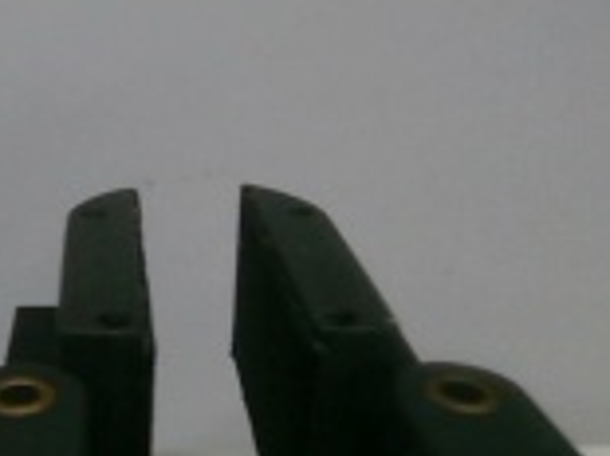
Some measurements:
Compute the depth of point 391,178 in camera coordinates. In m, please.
0.213 meters
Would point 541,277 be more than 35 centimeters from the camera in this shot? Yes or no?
no
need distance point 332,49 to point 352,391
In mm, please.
172 millimeters
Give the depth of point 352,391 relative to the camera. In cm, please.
7.9 centimeters
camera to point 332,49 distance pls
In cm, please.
23.9 centimeters
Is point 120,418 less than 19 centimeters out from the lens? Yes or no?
yes
